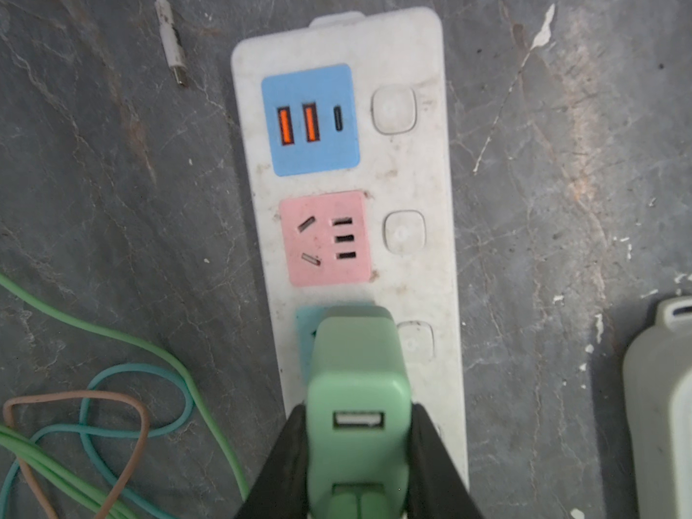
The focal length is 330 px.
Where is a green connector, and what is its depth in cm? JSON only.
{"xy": [358, 387], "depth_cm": 7.8}
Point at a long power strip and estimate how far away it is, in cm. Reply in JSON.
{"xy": [341, 102], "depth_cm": 11.9}
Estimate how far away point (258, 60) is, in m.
0.120
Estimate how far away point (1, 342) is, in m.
0.193
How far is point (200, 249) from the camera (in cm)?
16.8
